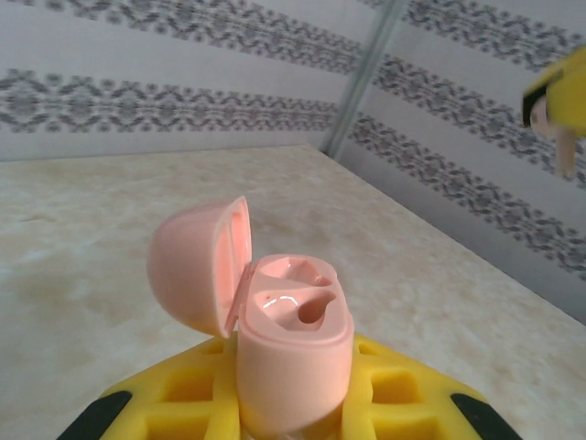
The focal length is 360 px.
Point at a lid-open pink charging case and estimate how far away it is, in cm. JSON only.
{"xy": [286, 300], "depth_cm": 7.4}
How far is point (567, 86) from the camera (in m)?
0.124
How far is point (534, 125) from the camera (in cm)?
14.4
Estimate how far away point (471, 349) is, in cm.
41.9
